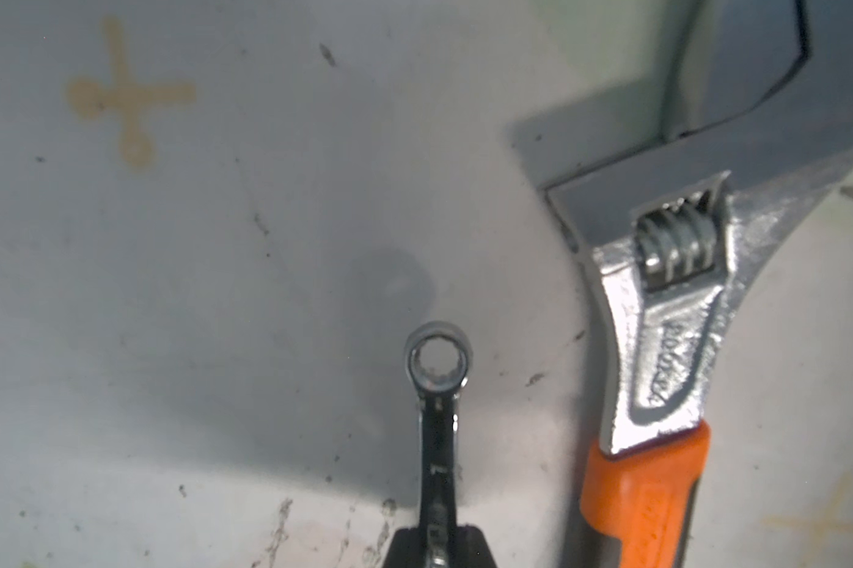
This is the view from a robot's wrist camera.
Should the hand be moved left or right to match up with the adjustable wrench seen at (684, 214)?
For the adjustable wrench seen at (684, 214), it's right.

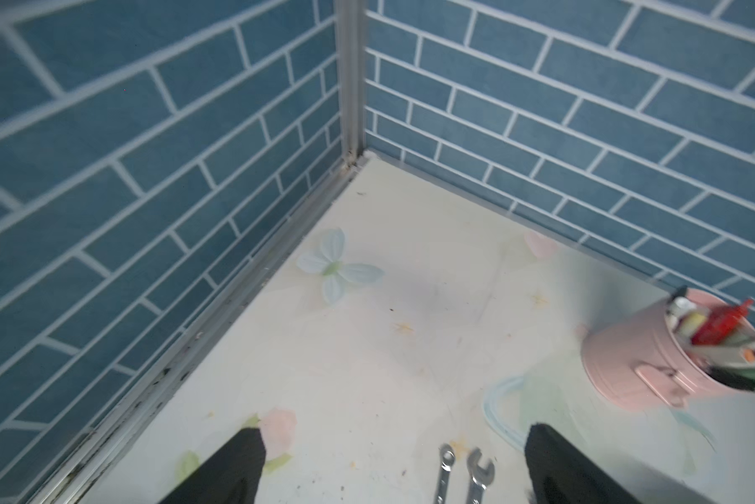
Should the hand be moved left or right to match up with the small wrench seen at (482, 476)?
For the small wrench seen at (482, 476), it's right.

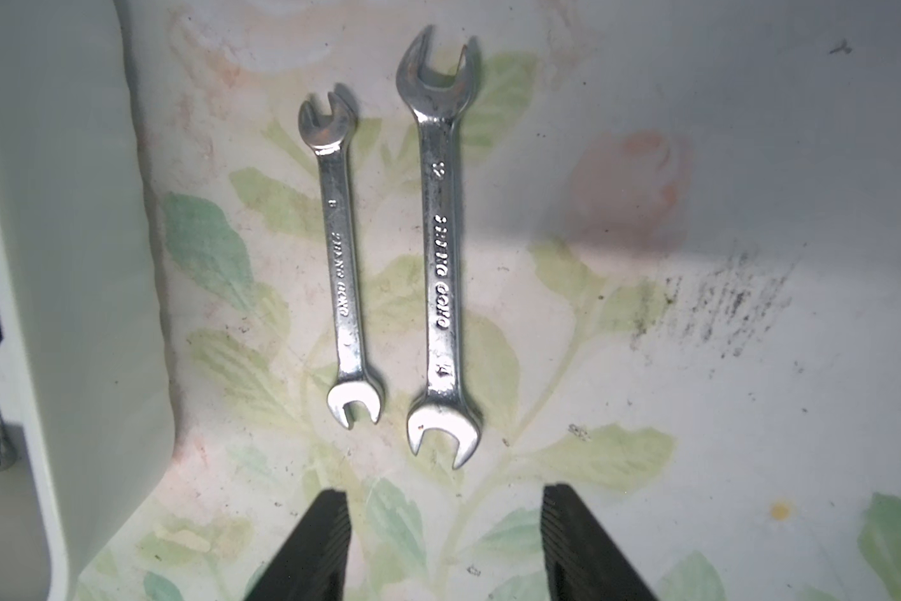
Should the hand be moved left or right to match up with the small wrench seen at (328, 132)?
For the small wrench seen at (328, 132), it's left.

